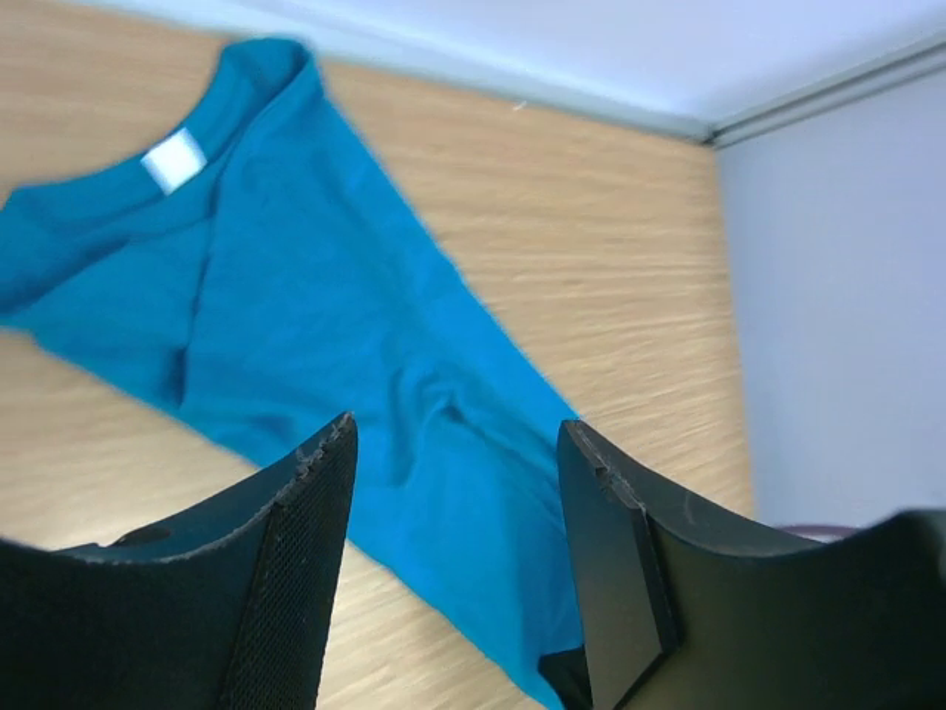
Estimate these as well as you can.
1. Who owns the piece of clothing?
Can't tell from the photo.
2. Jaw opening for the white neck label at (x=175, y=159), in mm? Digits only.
32
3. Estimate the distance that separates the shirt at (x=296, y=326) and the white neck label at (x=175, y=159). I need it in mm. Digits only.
115
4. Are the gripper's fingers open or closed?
The gripper's fingers are open, with a gap between them.
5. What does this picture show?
A blue garment with a small white label lies on a light wood-grain surface, with two dark gripper fingers in the foreground.
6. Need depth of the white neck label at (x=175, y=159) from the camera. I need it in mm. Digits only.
326
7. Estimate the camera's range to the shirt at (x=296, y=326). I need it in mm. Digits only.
359
